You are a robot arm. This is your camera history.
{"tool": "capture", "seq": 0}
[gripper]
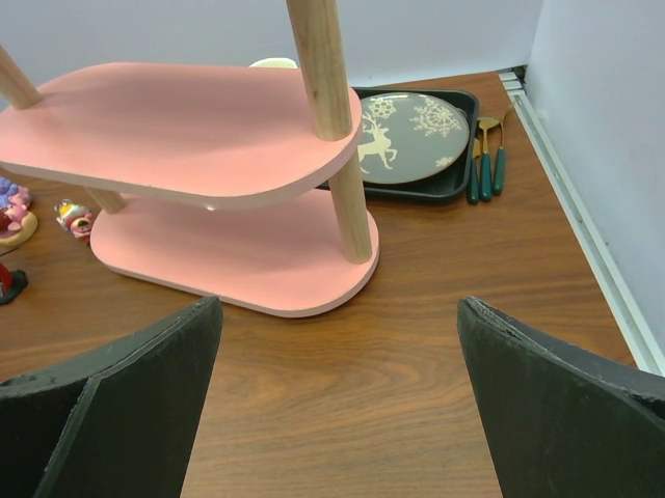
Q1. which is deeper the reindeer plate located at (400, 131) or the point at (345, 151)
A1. the reindeer plate located at (400, 131)

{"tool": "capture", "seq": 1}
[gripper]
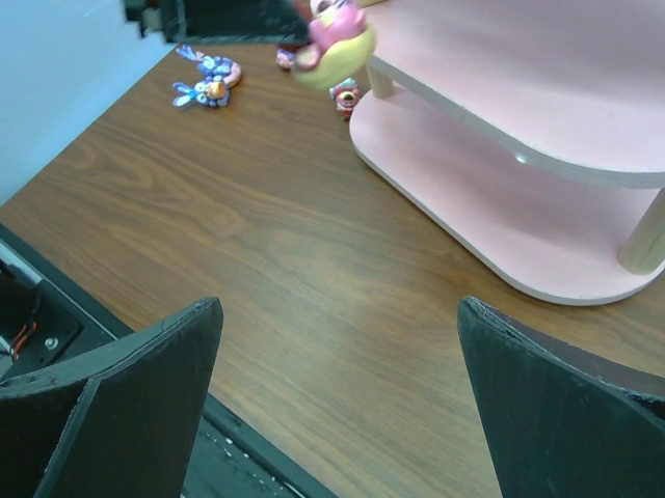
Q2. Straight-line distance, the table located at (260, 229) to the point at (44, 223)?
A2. 0.378 metres

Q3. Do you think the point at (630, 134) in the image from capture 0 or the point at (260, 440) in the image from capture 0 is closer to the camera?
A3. the point at (260, 440) in the image from capture 0

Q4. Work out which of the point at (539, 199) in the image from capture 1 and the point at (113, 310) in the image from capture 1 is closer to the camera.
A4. the point at (539, 199) in the image from capture 1

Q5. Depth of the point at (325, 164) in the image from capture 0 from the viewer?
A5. 0.300 metres

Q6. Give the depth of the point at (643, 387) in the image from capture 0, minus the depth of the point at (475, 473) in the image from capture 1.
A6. -0.265 metres

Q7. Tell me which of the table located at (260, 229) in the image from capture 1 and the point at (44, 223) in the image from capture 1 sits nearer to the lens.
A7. the table located at (260, 229) in the image from capture 1

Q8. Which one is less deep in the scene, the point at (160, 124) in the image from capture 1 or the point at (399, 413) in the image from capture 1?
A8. the point at (399, 413) in the image from capture 1

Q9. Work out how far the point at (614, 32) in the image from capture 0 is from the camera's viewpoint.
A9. 0.458 metres

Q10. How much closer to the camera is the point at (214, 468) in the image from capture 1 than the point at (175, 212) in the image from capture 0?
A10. 0.163 metres

